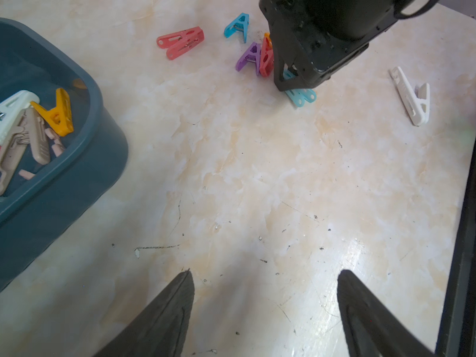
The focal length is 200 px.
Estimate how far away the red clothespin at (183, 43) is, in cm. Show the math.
Real span ≈ 5.1 cm
Edge pixels: (164, 48), (204, 38)
Span in the image = √((204 - 164)² + (48 - 38)²) = 41 px
Depth = focal length × real span / span in the image = 200 × 5.1 / 41 = 24.9 cm
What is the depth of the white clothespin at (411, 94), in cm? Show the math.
Real span ≈ 3.6 cm
Edge pixels: (402, 99), (429, 86)
Span in the image = √((429 - 402)² + (99 - 86)²) = 30 px
Depth = focal length × real span / span in the image = 200 × 3.6 / 30 = 24.0 cm
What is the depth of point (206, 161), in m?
0.199
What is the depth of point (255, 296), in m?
0.159
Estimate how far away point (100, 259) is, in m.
0.159
